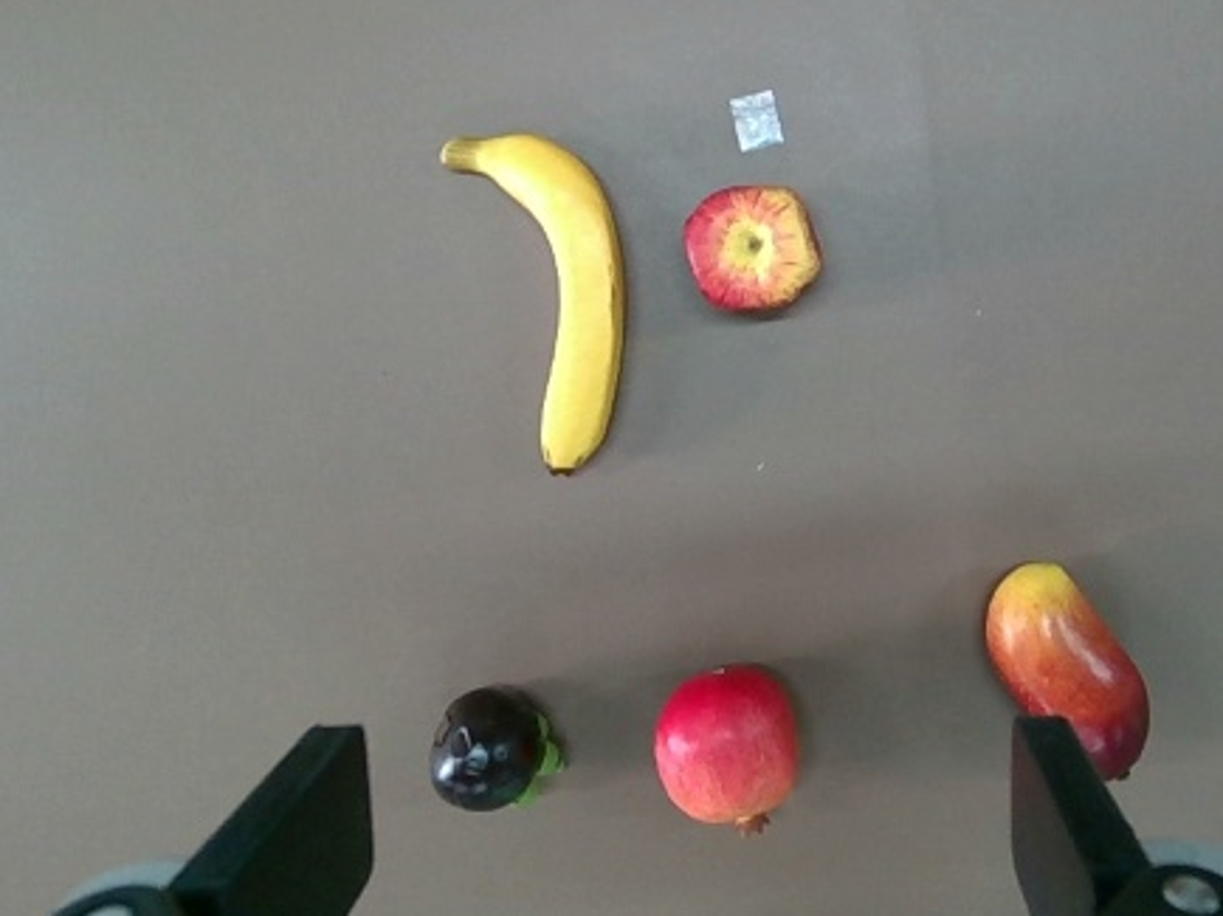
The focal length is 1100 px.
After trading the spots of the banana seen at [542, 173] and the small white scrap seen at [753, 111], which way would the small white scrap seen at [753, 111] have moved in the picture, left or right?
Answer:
Left
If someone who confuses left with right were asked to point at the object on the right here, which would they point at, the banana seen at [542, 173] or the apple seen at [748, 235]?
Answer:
The banana
